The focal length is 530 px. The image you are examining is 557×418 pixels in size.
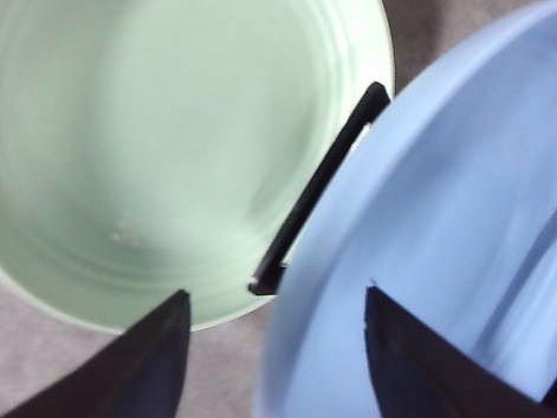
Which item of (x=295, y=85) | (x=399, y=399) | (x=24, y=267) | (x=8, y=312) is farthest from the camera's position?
(x=8, y=312)

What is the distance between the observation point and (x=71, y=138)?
22.0cm

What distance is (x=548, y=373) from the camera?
23.8 cm

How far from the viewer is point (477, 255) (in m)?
0.213

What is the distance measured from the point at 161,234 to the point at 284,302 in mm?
145

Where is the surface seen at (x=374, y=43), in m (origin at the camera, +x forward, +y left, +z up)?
(0.240, -0.044, 0.076)

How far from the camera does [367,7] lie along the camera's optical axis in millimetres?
234

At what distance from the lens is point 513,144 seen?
0.611 feet

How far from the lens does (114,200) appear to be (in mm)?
238

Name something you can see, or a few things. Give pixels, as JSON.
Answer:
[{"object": "black rack divider", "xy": [317, 187]}]

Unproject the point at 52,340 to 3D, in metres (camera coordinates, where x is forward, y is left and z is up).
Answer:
(0.333, 0.139, -0.081)

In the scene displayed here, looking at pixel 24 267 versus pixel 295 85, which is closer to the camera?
pixel 24 267

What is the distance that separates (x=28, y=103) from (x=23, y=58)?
0.018 m

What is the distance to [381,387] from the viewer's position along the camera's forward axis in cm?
10.7

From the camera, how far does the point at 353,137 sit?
0.726 feet

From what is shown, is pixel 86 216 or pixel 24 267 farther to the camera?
pixel 86 216

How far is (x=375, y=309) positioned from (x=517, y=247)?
0.465 ft

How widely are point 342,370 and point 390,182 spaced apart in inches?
2.60
